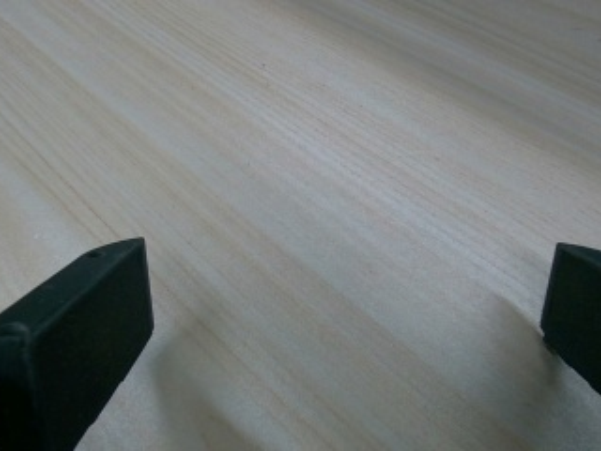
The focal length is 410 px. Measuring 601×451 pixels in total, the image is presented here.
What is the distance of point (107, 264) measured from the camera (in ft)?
0.242

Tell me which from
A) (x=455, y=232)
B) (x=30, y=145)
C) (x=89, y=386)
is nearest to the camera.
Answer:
(x=89, y=386)

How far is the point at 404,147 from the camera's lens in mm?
128

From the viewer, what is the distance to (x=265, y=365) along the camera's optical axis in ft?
0.323

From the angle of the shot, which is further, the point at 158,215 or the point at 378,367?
the point at 158,215

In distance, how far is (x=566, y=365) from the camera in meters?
0.094

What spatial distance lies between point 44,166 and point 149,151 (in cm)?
3.4

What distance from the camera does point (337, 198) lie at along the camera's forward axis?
0.120 m

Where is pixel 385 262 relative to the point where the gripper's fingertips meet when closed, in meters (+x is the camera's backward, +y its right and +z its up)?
(0.002, 0.012, -0.003)

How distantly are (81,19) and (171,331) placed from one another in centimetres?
14.3

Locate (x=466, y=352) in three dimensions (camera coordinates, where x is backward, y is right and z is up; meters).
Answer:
(-0.097, 0.040, -0.031)

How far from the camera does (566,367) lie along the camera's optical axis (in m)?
0.094

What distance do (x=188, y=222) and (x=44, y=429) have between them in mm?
69

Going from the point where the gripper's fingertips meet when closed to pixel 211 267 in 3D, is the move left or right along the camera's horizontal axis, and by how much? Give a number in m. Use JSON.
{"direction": "left", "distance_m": 0.036}

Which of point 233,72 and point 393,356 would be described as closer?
point 393,356

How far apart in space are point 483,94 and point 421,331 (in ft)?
0.282

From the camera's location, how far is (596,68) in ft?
0.459

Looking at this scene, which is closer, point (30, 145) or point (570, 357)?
point (570, 357)

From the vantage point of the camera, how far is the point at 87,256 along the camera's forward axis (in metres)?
0.077

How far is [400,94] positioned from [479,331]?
0.269ft

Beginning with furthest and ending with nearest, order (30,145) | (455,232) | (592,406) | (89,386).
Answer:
(30,145), (455,232), (592,406), (89,386)

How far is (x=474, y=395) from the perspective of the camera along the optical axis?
0.092 meters

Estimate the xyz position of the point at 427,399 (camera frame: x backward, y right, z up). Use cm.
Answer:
(-9.3, 2.9, -4.0)

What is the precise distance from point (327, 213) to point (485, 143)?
0.183 feet

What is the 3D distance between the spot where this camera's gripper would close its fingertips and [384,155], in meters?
0.035

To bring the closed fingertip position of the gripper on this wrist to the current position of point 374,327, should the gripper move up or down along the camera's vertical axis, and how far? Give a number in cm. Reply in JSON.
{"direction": "down", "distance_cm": 1.9}

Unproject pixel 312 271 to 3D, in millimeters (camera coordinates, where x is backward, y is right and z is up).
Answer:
(-110, 3, -12)
